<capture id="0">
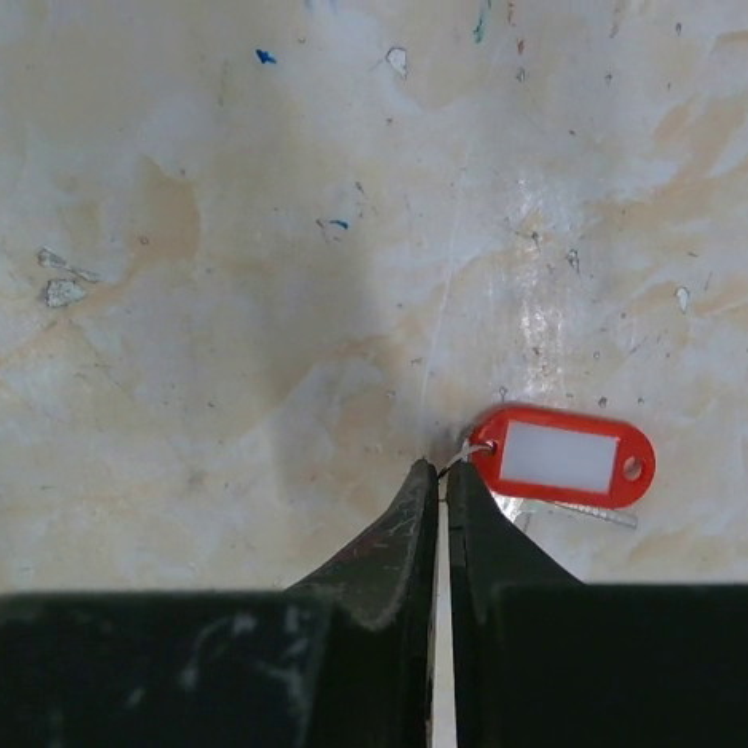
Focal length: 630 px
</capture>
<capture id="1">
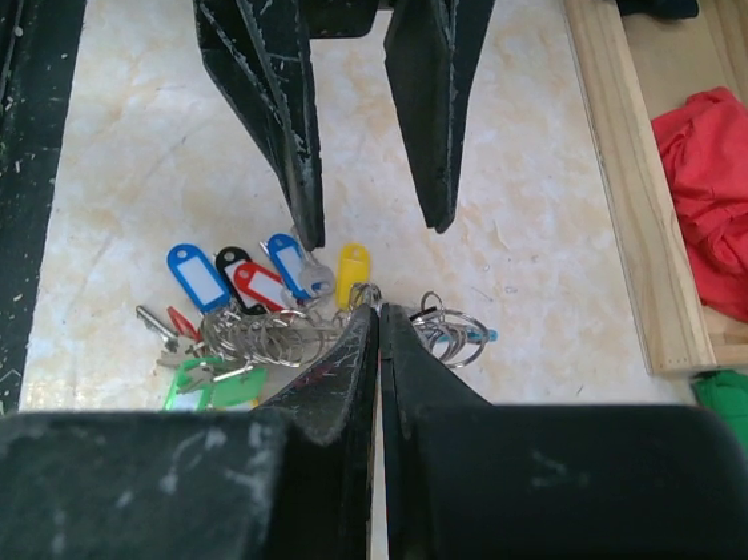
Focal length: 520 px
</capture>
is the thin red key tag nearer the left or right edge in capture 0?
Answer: right
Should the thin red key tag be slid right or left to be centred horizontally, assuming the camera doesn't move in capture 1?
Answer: right
